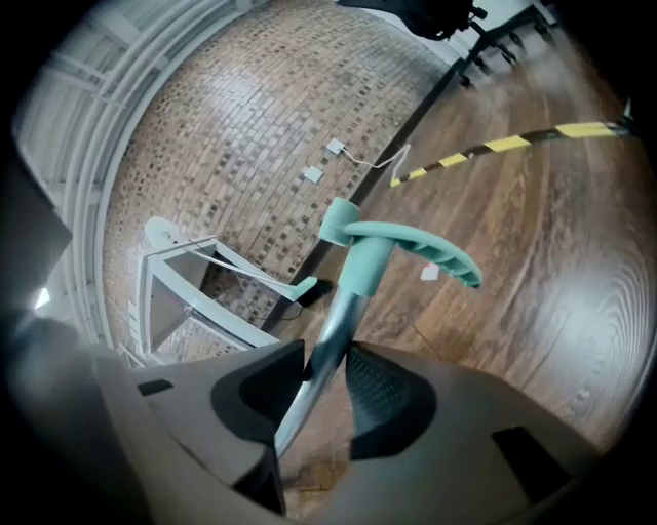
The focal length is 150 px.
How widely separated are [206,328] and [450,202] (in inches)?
64.87

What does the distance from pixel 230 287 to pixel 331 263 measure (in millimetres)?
809

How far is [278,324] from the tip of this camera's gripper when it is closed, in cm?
108.5

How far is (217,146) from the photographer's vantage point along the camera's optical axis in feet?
2.598

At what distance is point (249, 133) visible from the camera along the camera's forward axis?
0.803 m

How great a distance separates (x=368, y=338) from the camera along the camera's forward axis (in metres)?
0.275

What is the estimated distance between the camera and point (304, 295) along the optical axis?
2.194 ft

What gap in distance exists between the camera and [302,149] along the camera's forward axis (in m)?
0.873

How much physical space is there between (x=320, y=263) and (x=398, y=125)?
1.171m

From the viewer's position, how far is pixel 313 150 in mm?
881

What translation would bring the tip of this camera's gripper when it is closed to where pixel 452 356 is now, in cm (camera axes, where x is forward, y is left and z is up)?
(2.6, -14.9, -5.7)

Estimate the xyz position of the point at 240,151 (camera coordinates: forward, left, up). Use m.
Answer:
(0.830, 0.585, 0.738)

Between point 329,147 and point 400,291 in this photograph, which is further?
point 329,147

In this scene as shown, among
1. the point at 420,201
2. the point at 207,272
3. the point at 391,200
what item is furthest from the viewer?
the point at 207,272

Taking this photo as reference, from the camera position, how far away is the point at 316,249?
1041mm

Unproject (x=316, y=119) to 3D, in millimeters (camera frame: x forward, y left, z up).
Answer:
(821, 75, 949)

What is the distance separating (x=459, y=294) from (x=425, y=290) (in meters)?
0.059

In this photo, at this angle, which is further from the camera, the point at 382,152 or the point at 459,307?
the point at 382,152

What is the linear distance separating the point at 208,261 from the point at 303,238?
0.695 meters

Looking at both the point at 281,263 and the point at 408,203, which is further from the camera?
the point at 281,263

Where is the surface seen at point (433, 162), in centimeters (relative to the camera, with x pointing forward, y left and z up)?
(40.1, -34.8, 32.5)

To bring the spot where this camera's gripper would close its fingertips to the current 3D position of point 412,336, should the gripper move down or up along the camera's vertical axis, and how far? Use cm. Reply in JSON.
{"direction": "down", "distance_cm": 5.9}

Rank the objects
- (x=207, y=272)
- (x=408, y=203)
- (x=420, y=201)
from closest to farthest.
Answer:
(x=420, y=201) < (x=408, y=203) < (x=207, y=272)

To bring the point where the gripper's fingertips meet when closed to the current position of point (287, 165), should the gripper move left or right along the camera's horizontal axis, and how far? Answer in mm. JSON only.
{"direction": "left", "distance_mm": 252}

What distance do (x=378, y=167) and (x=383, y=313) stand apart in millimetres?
1009

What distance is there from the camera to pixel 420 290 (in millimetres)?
234

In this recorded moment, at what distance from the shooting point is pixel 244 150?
831 millimetres
